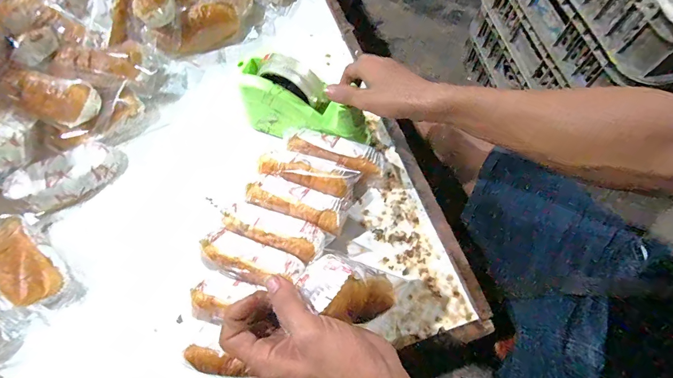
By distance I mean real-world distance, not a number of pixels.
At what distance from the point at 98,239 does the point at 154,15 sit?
34.8cm

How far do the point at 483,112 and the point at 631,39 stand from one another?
0.299 metres

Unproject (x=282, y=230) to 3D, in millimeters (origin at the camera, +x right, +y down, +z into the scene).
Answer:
(-67, 51, 423)

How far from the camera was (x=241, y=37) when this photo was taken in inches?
23.83

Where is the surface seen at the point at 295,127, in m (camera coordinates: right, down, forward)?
(-0.057, -0.086, 0.482)

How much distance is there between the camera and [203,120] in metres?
0.567

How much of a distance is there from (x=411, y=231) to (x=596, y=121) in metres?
0.246

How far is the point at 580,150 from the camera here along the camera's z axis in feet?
1.016

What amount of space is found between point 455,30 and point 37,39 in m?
1.026

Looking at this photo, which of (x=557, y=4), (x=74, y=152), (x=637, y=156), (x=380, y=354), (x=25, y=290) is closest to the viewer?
(x=380, y=354)

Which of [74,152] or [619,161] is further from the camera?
[74,152]

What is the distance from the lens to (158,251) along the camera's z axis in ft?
1.570

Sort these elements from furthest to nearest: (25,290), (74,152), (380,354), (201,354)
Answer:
(74,152) → (25,290) → (201,354) → (380,354)

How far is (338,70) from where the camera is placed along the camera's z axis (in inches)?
23.25

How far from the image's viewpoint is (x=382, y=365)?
236 mm

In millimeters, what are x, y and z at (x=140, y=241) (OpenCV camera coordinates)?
(-276, 73, 485)

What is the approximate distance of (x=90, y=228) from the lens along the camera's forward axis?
48.9 centimetres

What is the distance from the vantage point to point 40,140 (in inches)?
19.86

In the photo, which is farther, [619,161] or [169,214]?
[169,214]

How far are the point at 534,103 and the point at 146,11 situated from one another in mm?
553

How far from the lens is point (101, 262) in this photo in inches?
18.49

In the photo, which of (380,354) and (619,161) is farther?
(619,161)

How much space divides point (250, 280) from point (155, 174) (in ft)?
0.824
